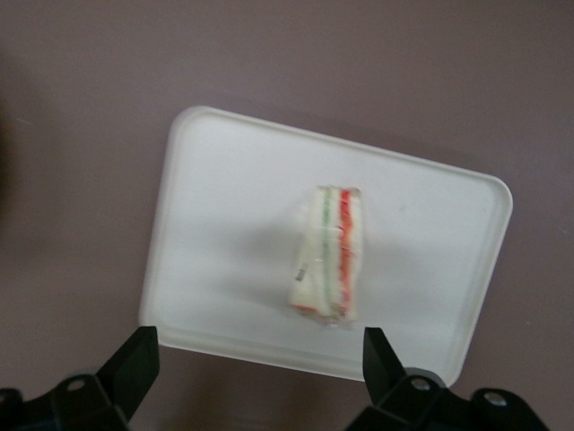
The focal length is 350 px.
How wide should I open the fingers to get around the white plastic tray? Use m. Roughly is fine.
0.27 metres
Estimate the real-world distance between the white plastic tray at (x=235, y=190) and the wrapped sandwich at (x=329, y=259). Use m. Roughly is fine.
0.13 metres
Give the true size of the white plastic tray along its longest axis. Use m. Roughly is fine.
0.39 metres
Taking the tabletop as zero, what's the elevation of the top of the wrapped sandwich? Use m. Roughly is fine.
0.10 metres
